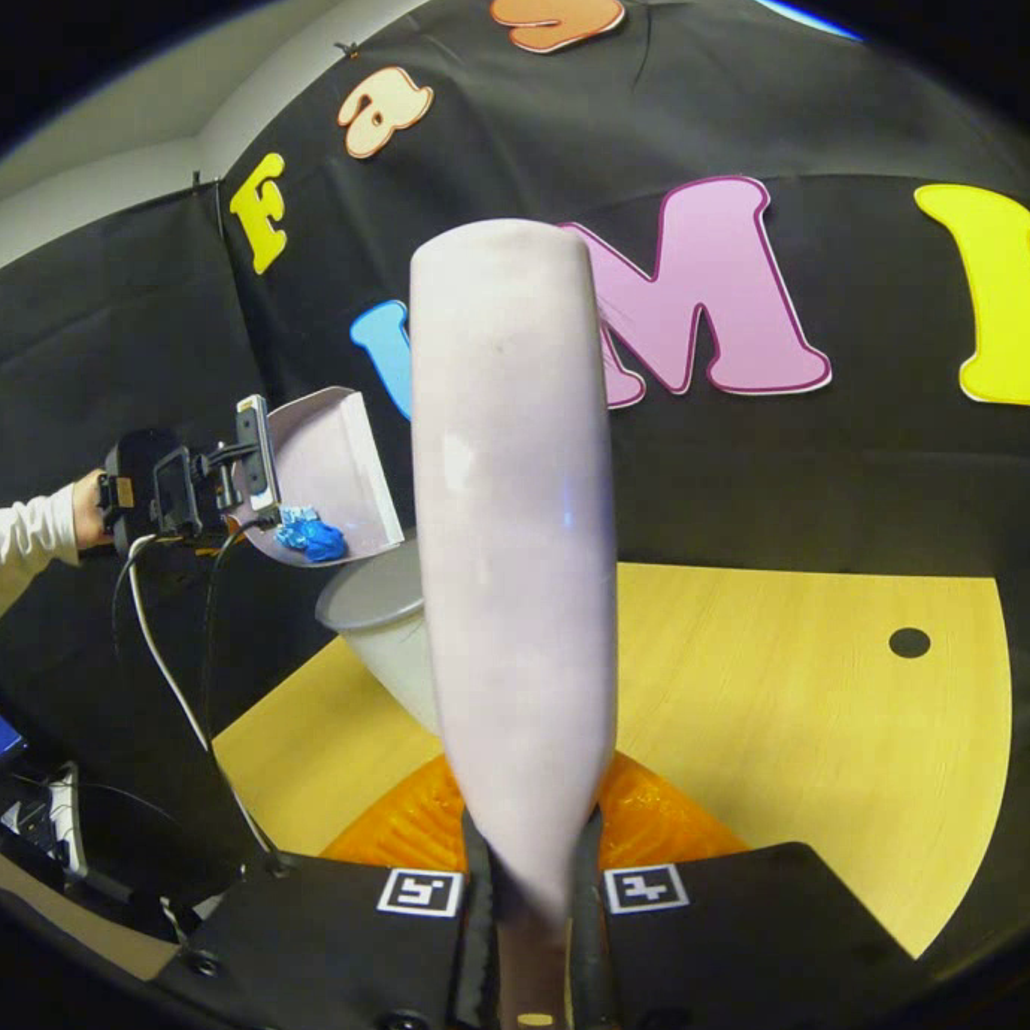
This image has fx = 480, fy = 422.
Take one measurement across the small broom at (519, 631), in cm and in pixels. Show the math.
True span: about 3.8 cm
Opposite edges: (427, 636), (615, 626)
Span in the image = sqrt((615 - 427)^2 + (636 - 626)^2) = 188 px
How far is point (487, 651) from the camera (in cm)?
8.8
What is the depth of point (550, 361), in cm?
8.2
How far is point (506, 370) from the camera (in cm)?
8.1
